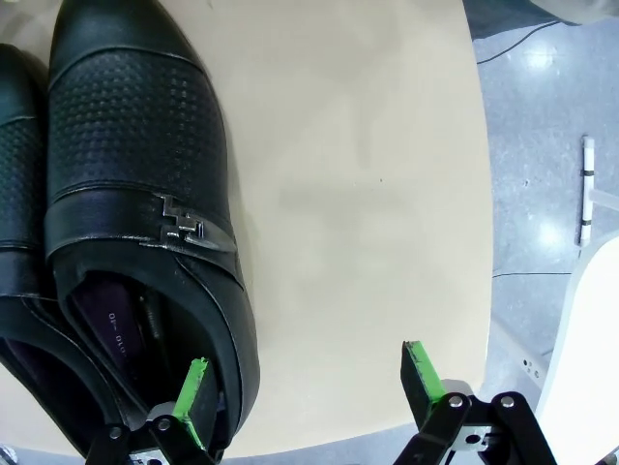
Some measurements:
**Question:** I'm trying to tell which is farther from the camera, the spot at pixel column 572, row 135 or the spot at pixel column 142, row 447.
**Answer:** The spot at pixel column 572, row 135.

**Question:** How far from the camera would you say the spot at pixel column 526, row 89 is?
**Answer:** 1019 millimeters.

**Question:** Quick check: how far is the spot at pixel column 572, row 135 from the spot at pixel column 545, row 253?
**Answer:** 506 millimeters.

**Question:** what depth is the spot at pixel column 545, row 253 at
**Answer:** 1240 millimeters.

**Question:** depth of the spot at pixel column 503, row 110
**Answer:** 1043 millimeters.

